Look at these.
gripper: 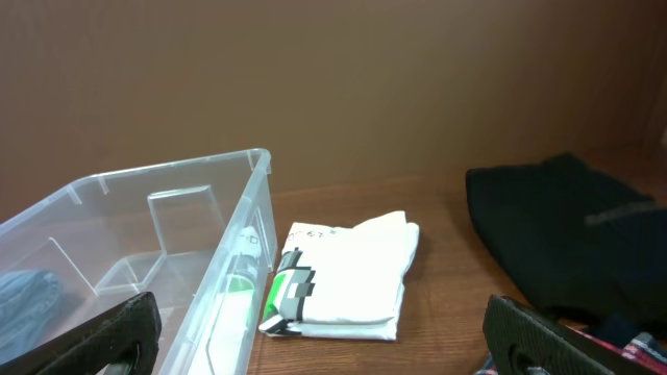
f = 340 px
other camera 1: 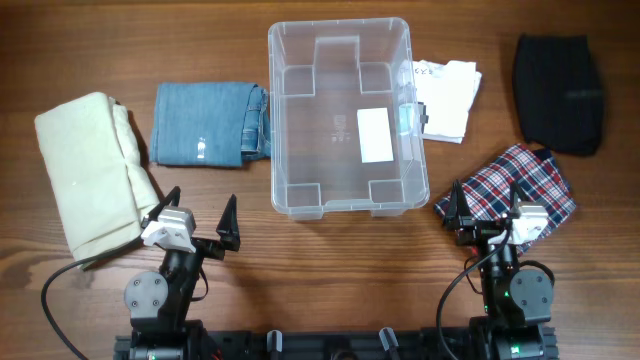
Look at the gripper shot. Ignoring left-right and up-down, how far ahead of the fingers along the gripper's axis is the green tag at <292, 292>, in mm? approximately 187 millimeters
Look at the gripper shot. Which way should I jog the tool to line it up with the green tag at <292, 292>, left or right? left
